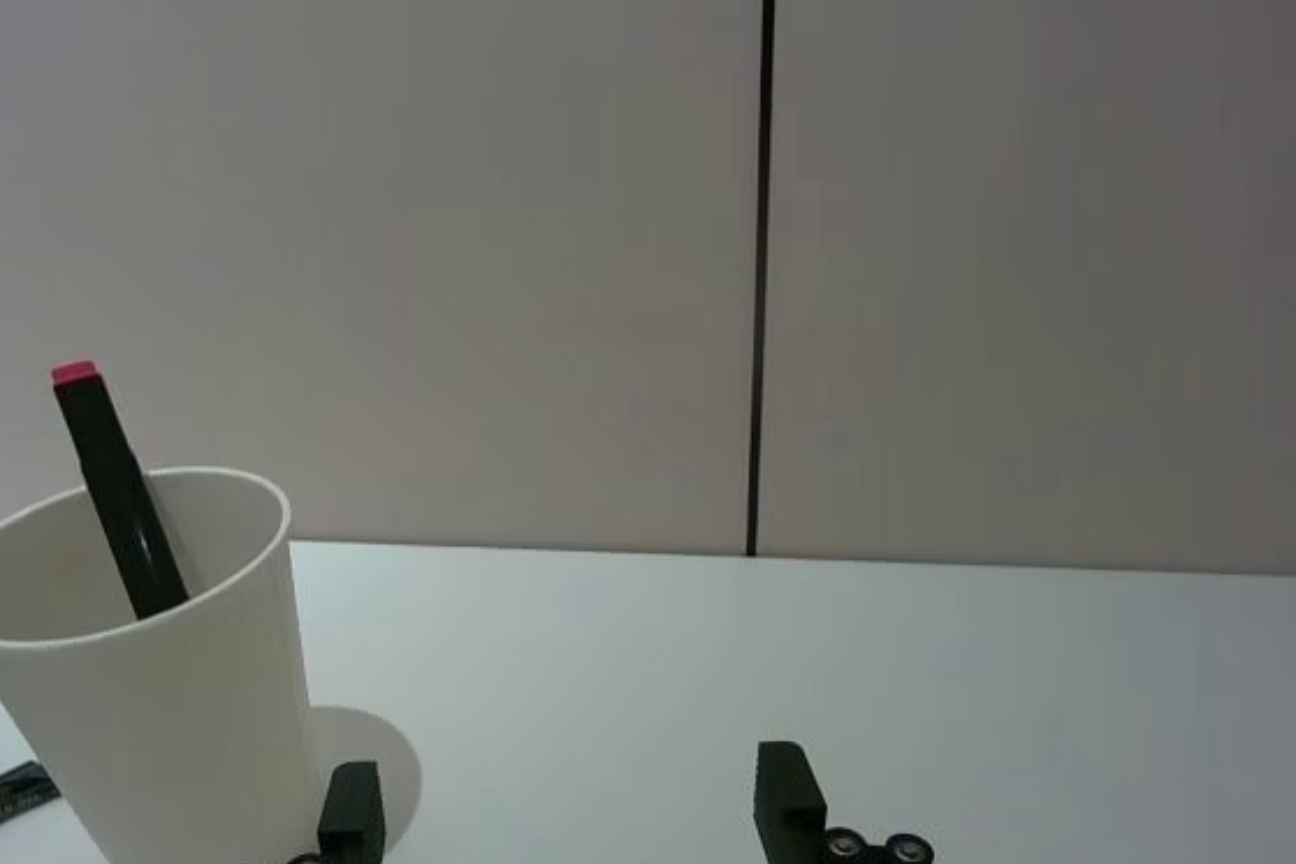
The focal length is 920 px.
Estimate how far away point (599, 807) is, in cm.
31.7
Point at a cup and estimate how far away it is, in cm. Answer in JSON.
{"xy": [165, 723], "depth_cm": 23.4}
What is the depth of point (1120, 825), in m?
0.303
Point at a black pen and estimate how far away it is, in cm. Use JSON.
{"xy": [26, 786], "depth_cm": 32.4}
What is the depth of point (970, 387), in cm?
36.5
